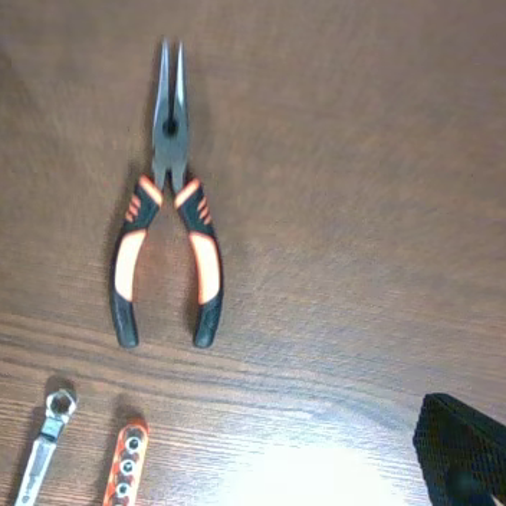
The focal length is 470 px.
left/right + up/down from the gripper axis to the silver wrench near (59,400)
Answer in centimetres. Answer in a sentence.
Move the gripper 8cm left and 12cm down.
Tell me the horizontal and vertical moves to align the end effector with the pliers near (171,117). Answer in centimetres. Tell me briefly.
Just 1cm left and 3cm up.
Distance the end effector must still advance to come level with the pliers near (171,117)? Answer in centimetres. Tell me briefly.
About 19cm.
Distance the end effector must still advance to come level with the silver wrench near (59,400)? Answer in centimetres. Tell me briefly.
13cm along the approach axis.
